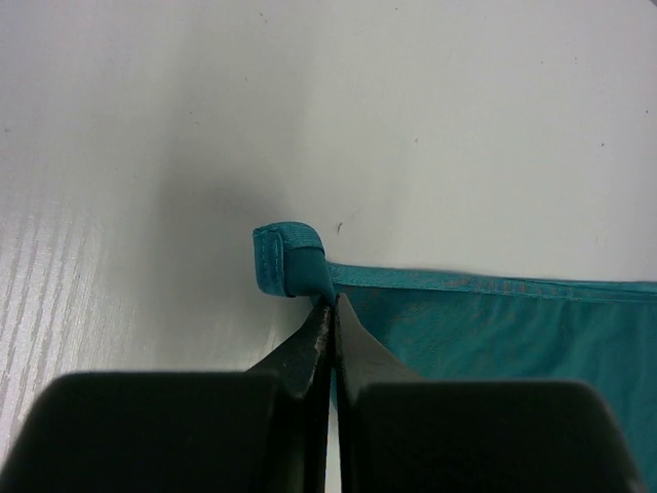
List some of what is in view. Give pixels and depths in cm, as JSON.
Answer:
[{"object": "napkin", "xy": [493, 329], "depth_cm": 22.9}]

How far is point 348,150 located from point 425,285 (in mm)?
78

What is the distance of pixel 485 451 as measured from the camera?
0.100 ft

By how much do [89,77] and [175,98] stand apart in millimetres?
27

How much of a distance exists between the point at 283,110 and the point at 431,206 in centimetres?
8.7

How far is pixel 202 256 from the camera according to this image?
154 millimetres

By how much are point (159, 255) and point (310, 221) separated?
0.202ft

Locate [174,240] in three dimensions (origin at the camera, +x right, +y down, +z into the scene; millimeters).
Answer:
(-59, -3, 149)

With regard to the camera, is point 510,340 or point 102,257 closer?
point 102,257

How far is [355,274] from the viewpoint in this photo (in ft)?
0.608

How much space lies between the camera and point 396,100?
0.188 metres

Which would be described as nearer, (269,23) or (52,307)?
(52,307)

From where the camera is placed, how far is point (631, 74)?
0.897 ft

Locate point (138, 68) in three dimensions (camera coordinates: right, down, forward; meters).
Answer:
(-0.068, -0.063, 0.138)

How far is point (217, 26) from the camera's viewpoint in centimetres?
14.9

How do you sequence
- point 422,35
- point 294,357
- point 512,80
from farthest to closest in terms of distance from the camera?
1. point 512,80
2. point 422,35
3. point 294,357

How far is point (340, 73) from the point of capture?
0.569 feet

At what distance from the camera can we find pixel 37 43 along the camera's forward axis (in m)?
0.126
